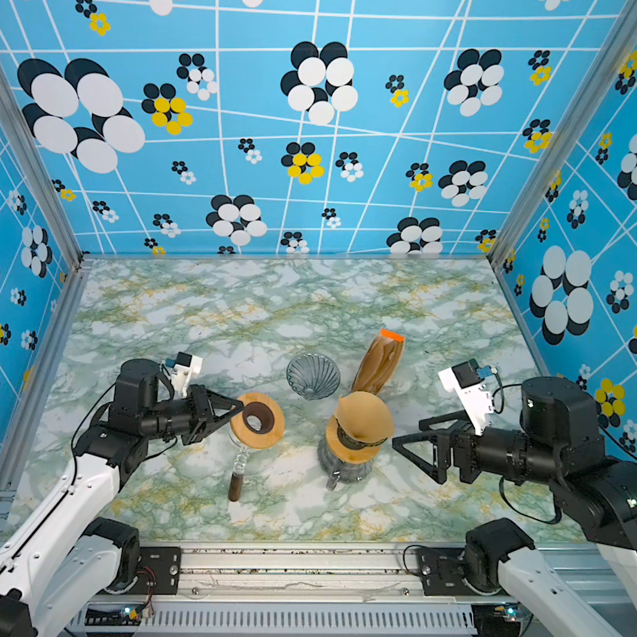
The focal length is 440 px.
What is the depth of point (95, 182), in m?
1.084
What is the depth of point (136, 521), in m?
0.808
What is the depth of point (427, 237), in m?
1.217
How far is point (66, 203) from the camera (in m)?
1.130
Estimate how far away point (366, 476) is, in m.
0.839
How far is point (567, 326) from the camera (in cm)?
99.4
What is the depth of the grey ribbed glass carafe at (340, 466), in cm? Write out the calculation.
Edges: (317, 456), (364, 477)
Actual span ≈ 9.4 cm
Span in pixels = √((364 - 317)² + (477 - 456)²) = 51 px
Depth = focal length · actual span / span in pixels = 440 · 9.4 / 51 = 81.1 cm
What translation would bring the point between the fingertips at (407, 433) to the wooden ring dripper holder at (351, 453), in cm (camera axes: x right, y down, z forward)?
-5.4, 7.7, 13.5
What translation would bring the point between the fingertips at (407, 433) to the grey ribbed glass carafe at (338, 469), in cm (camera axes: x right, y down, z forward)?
-7.5, 11.0, 14.4
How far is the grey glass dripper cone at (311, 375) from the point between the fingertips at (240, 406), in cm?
23.5
